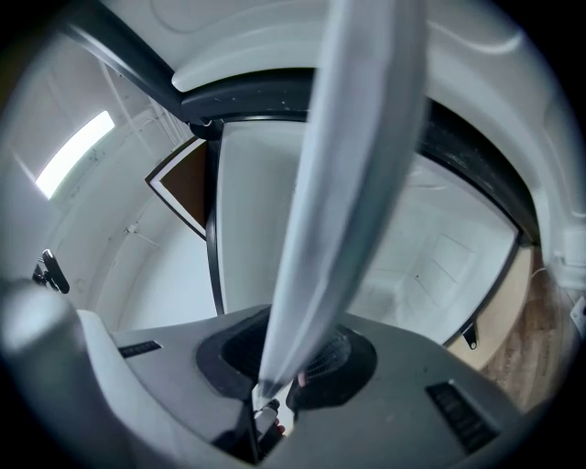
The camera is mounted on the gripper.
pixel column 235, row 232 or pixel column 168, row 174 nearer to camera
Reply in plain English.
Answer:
Pretty sure it's pixel column 168, row 174.
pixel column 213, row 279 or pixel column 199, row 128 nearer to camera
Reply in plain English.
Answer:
Pretty sure it's pixel column 199, row 128.
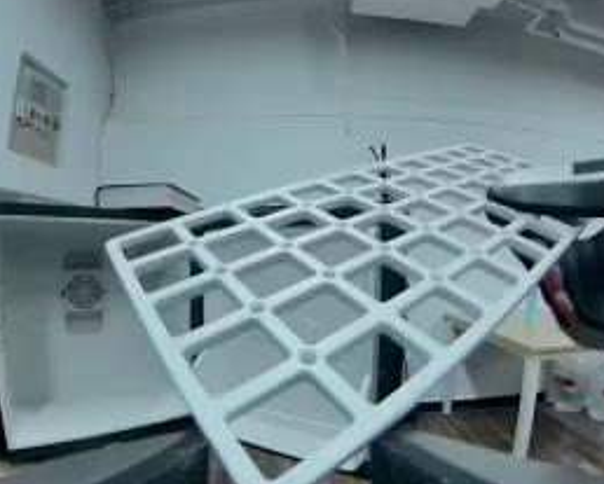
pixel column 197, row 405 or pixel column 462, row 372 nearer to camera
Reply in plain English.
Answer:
Pretty sure it's pixel column 197, row 405.
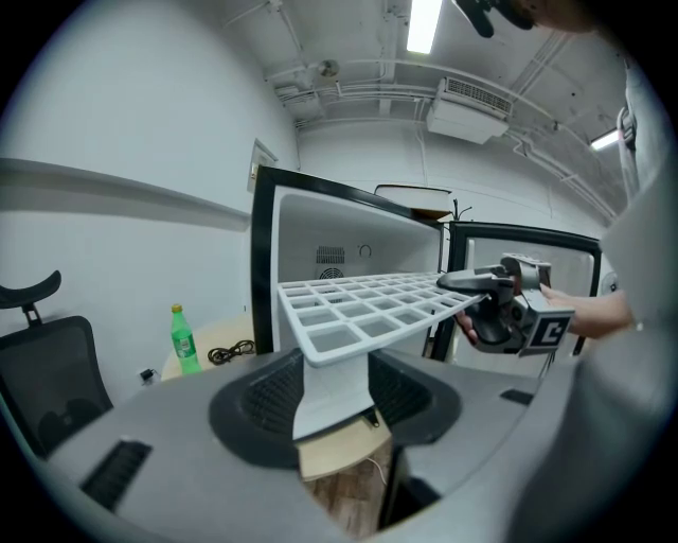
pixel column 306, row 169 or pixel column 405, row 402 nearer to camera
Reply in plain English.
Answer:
Pretty sure it's pixel column 405, row 402.
